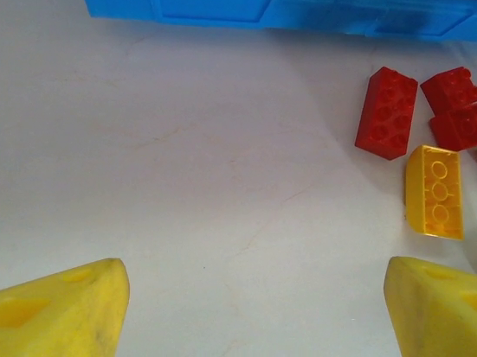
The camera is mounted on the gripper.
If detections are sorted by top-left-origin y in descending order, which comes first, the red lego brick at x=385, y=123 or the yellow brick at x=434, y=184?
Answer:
the yellow brick
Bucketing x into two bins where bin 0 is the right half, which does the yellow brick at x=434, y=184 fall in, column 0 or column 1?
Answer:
column 0
